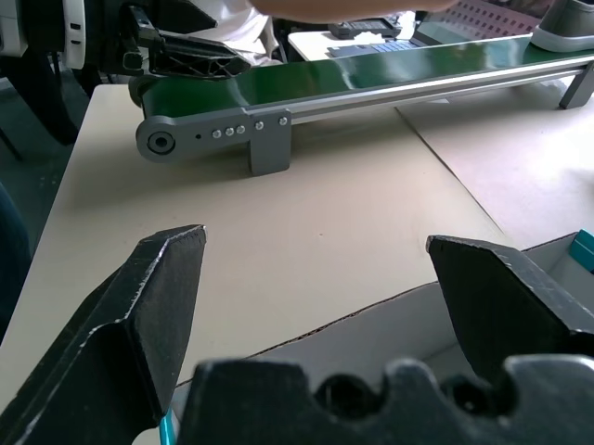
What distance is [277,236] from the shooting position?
0.309m

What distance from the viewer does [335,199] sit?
34.6 cm

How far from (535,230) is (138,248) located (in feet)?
1.142

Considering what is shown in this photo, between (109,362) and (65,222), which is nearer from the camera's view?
(109,362)

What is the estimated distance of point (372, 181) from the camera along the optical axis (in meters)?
0.369

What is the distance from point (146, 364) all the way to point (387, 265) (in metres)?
0.249

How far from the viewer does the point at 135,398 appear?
6.4 centimetres

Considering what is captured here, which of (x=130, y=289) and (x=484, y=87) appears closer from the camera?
(x=130, y=289)

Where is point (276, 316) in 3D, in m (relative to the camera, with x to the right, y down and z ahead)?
(-0.012, 0.066, 0.254)

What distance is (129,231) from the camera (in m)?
0.313

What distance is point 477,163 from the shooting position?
395 mm

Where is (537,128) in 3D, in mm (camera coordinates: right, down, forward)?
(304, -116, 456)

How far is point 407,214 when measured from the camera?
33.5cm

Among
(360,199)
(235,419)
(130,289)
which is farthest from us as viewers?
(360,199)

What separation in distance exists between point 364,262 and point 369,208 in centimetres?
6.7

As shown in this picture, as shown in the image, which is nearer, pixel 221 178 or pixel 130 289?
pixel 130 289

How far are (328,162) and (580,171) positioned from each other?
270 mm

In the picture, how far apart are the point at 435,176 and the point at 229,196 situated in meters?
0.209

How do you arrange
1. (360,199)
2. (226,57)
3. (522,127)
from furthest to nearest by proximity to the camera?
(522,127) → (360,199) → (226,57)

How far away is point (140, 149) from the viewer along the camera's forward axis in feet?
0.953

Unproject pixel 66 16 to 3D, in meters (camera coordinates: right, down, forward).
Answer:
(-0.137, -0.123, 0.219)

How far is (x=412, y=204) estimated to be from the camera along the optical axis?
345 millimetres

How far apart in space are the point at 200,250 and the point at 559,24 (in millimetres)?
503
